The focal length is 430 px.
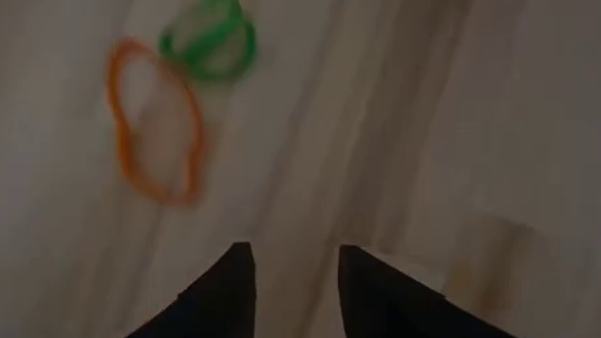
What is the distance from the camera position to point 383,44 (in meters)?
0.178

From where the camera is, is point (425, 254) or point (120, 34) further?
point (120, 34)

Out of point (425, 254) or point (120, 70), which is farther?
point (120, 70)

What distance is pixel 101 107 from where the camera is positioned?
0.597 ft

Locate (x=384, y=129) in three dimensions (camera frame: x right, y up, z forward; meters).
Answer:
(0.032, 0.015, 0.171)

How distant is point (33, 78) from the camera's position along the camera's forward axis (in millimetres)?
187

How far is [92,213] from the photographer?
17.4cm

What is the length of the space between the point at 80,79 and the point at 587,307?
220 millimetres

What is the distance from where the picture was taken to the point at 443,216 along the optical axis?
0.164 m

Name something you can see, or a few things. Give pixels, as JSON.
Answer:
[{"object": "green rubber band", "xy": [211, 37]}, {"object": "orange rubber band", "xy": [157, 116]}]

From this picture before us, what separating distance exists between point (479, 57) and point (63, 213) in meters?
0.182

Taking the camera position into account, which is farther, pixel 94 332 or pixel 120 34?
pixel 120 34

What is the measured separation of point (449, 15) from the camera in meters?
0.178

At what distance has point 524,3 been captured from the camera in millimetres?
176

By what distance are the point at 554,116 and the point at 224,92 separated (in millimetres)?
128

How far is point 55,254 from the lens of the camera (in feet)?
0.563

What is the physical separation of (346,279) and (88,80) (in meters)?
0.151

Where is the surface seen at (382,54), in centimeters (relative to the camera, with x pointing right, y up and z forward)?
(3.2, 4.6, 17.7)
